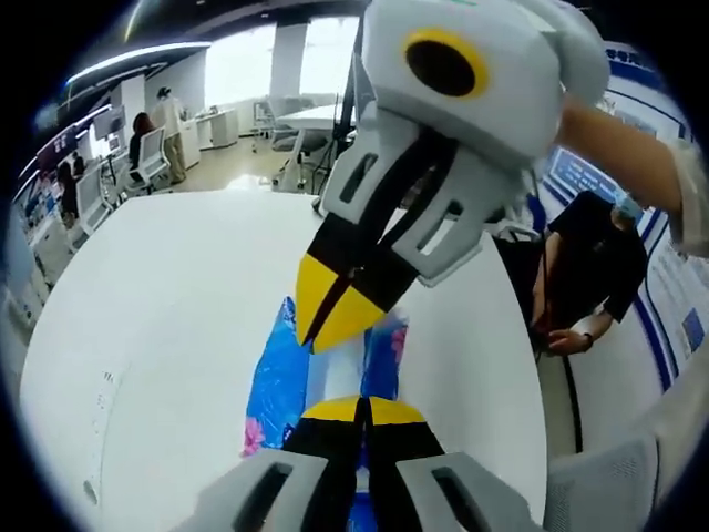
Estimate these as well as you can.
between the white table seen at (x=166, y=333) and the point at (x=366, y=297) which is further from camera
The white table seen at (x=166, y=333)
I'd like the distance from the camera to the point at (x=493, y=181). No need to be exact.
8 centimetres
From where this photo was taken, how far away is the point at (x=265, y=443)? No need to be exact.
10 centimetres
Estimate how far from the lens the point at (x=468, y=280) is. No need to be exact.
36 centimetres
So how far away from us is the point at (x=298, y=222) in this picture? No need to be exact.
41 centimetres
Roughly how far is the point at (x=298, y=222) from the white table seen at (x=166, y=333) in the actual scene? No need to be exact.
29 centimetres
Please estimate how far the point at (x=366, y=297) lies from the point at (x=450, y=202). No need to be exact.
5 centimetres
